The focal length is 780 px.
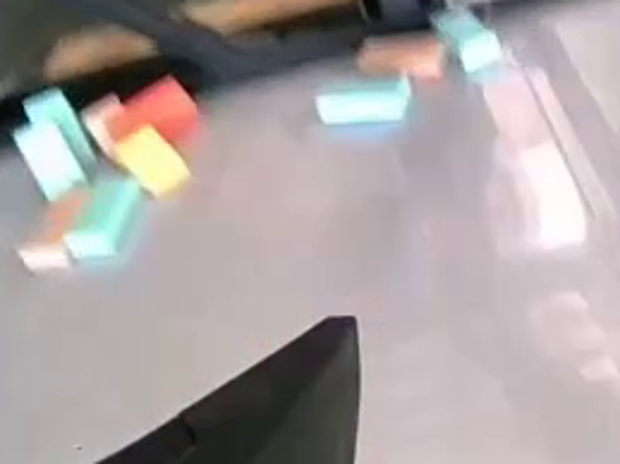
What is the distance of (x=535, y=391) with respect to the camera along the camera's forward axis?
13.31 inches

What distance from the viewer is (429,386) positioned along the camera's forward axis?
0.36m

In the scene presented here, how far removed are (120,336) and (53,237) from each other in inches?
4.30

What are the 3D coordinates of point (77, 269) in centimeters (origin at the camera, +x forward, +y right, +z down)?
(53.2, -14.4, 2.4)

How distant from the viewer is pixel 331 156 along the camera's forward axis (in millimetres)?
529

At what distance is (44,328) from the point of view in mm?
496

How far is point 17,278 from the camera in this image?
0.55 m

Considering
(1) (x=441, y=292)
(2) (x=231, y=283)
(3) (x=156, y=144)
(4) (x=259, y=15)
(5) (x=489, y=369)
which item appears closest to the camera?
(5) (x=489, y=369)

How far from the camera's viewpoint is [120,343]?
46.3cm

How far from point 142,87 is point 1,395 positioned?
287mm

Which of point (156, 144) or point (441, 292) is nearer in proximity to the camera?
point (441, 292)

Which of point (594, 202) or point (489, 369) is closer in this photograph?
point (489, 369)

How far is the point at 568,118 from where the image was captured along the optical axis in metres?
0.47

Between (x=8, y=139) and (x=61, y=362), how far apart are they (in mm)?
280

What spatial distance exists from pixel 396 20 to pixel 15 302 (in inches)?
13.24

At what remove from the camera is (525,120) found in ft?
1.59

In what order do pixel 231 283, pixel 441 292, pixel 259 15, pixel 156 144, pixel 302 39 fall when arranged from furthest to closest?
pixel 259 15 → pixel 302 39 → pixel 156 144 → pixel 231 283 → pixel 441 292

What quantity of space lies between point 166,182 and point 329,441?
0.49 metres

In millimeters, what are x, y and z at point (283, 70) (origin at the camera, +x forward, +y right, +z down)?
(635, -18, -129)

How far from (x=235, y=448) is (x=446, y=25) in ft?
1.81

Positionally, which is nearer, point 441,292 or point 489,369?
point 489,369

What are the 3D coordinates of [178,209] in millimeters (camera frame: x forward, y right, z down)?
(543, -84, -15)

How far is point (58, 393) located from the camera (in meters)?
0.45
